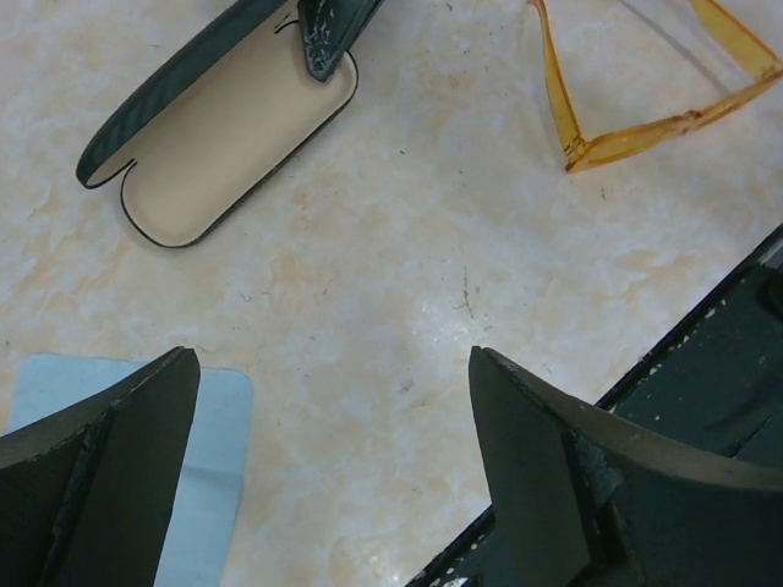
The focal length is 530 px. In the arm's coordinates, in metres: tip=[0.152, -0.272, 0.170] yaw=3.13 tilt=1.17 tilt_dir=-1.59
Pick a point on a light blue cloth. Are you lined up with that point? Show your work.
Light blue cloth: at (58, 379)
Going straight down, the gripper lands at: (325, 411)
Offset right in the picture ≈ -0.153 m
Offset up in the picture ≈ 0.016 m
Picture right, in the arm's axes = (cos(yaw), sin(yaw)) = (cos(3.13), sin(3.13)) = (-1.000, 0.012)
Picture up, in the arm's axes = (-sin(yaw), cos(yaw)) = (-0.012, -1.000)
Move = offset right * picture right + offset up * picture up = -0.153 * (-1.000, 0.012) + 0.016 * (-0.012, -1.000) = (0.153, -0.018) m
Goal = tip + move = (0.152, -0.272) + (0.153, -0.018) = (0.305, -0.290) m
Distance to move = sqrt(0.153^2 + (-0.018)^2) = 0.154 m
Lined up (within 0.02 m)? 0.154 >= 0.02, so no
